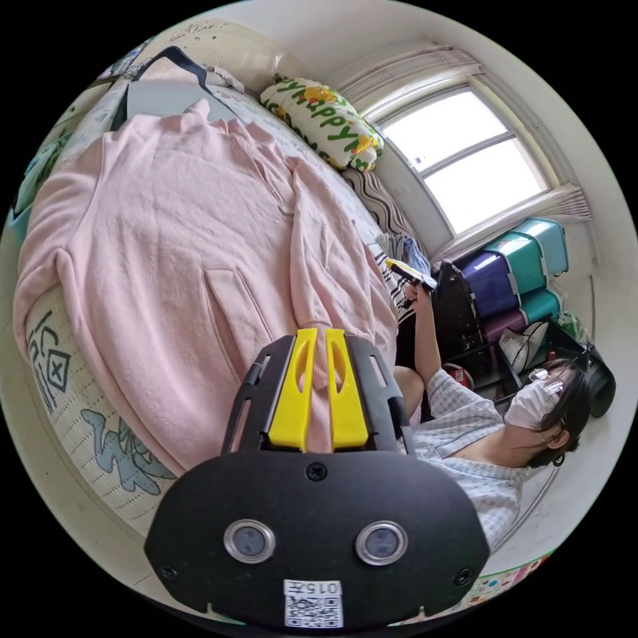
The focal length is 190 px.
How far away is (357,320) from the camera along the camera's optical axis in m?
0.32

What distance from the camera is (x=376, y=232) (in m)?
1.04

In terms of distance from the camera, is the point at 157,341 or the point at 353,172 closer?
the point at 157,341

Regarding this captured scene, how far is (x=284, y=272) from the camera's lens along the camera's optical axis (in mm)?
244

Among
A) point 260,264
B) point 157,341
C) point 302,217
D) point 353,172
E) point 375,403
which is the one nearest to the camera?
point 375,403

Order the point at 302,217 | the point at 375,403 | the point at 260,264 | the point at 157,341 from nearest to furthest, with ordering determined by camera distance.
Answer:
1. the point at 375,403
2. the point at 157,341
3. the point at 260,264
4. the point at 302,217

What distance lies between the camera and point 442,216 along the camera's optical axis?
55.23 inches

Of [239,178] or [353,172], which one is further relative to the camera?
[353,172]

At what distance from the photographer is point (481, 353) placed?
1.09 metres

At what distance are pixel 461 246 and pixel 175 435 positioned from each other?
76.36 inches

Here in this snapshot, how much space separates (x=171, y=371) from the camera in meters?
0.11

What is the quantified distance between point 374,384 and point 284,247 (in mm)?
243

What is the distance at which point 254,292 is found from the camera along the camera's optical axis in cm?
18.2

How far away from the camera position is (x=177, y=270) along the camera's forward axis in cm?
13.5

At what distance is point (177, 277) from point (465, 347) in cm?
159.8

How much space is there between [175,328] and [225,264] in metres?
0.08

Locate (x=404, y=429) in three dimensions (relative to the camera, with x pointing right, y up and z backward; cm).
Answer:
(3.2, -4.1, -6.3)

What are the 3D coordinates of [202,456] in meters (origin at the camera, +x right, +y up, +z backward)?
(-0.086, -0.094, -0.097)

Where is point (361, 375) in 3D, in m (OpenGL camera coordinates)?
(0.019, -0.024, -0.087)

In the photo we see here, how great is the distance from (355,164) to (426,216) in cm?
83.8

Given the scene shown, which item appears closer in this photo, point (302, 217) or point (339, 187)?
point (302, 217)

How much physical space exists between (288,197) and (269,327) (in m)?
0.31

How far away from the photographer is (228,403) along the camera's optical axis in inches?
5.33
